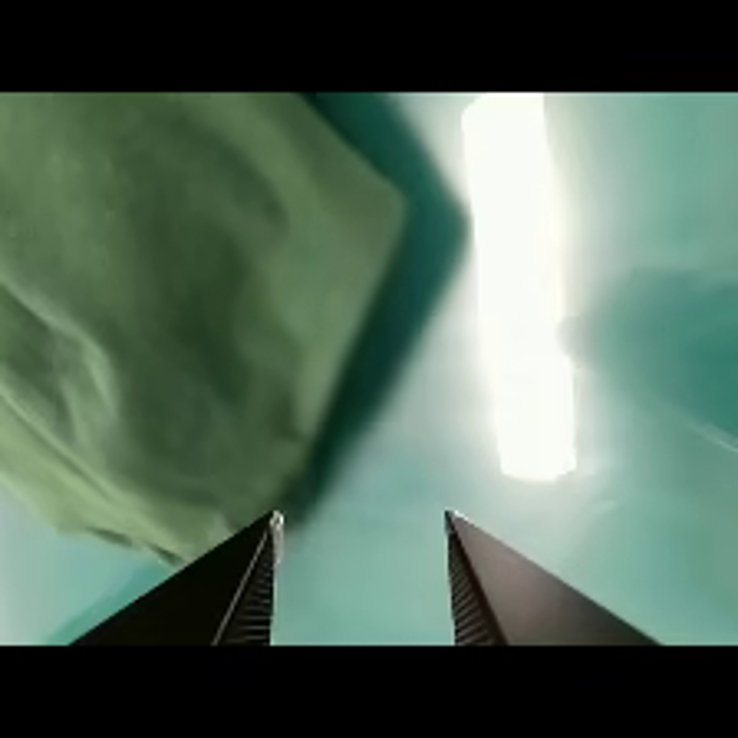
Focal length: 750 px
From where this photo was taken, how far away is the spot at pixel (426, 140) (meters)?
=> Its depth is about 0.205m.
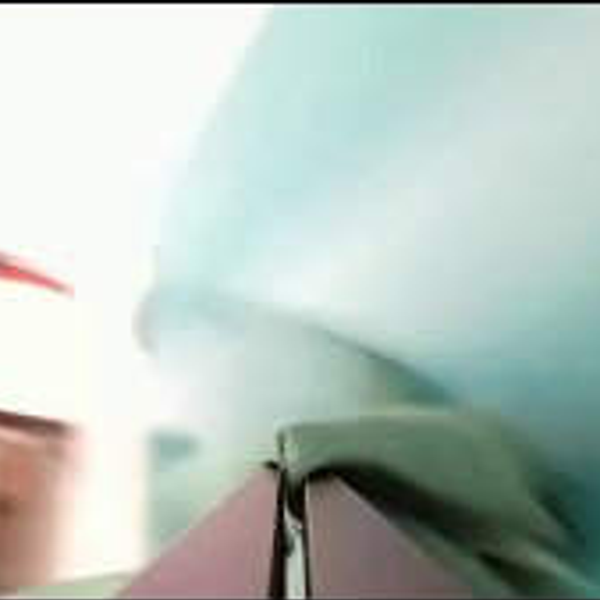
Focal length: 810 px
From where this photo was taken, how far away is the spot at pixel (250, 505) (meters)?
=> Its depth is about 0.136m.
